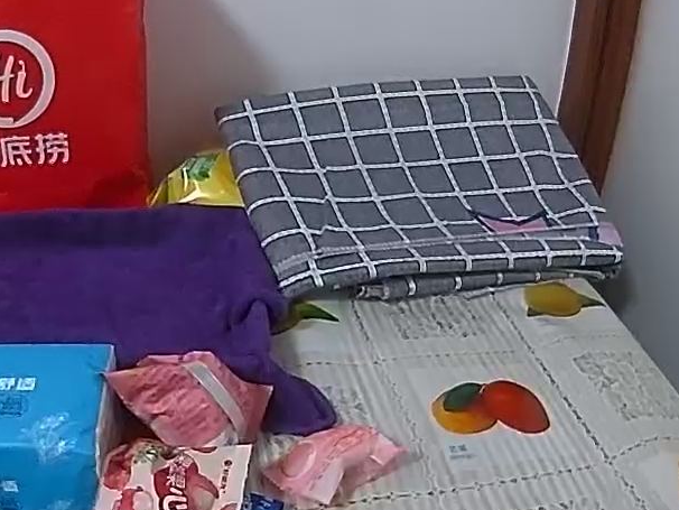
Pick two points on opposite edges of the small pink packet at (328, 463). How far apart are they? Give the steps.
True span ~ 6.5 cm
Endpoints: (277, 492), (381, 434)
Apparent span = sqrt((381 - 277)**2 + (492 - 434)**2) = 119 px
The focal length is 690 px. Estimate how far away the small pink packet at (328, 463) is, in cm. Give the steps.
Distance = focal length * true span / apparent span = 690 * 6.5 / 119 = 37.7 cm
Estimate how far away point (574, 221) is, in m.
0.582
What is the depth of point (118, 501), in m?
0.330
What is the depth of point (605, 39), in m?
0.617
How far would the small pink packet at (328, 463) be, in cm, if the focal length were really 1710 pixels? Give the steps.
Distance = focal length * true span / apparent span = 1710 * 6.5 / 119 = 93.4 cm
